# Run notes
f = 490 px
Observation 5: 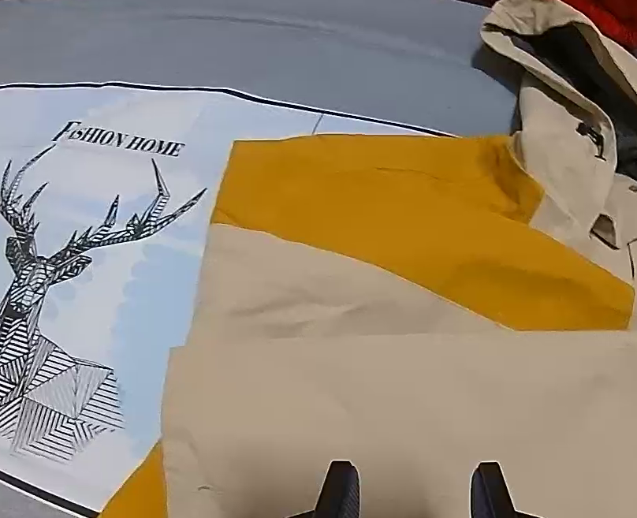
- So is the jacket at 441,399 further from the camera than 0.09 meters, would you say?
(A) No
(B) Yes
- (B)
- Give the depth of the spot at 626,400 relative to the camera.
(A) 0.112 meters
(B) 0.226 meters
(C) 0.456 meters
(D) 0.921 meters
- (B)
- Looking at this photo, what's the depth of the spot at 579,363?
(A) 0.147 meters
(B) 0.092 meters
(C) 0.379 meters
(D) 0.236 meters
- (D)
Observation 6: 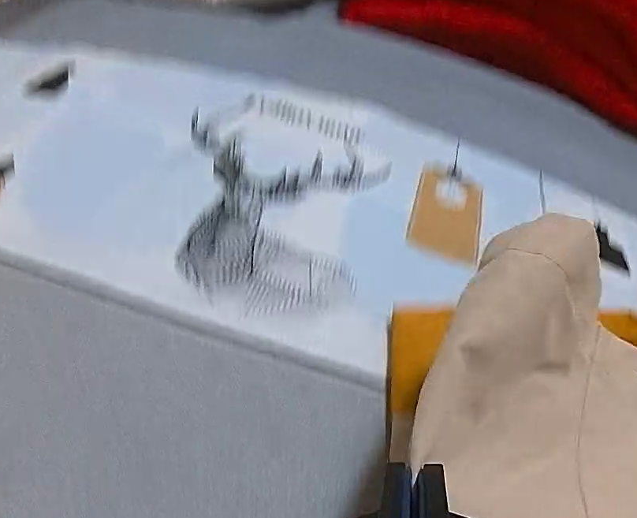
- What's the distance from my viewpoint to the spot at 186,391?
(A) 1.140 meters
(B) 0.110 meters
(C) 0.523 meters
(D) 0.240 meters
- (D)
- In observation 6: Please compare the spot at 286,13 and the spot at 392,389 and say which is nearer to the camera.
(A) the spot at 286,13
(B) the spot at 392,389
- (B)
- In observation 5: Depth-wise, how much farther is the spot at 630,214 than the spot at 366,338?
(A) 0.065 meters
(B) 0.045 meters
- (A)
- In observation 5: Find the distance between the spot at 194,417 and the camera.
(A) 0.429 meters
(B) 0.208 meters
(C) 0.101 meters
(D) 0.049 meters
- (B)
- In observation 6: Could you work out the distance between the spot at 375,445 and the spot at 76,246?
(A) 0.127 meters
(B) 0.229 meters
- (B)
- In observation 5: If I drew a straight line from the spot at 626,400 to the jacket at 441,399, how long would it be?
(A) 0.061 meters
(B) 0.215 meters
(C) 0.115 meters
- (C)
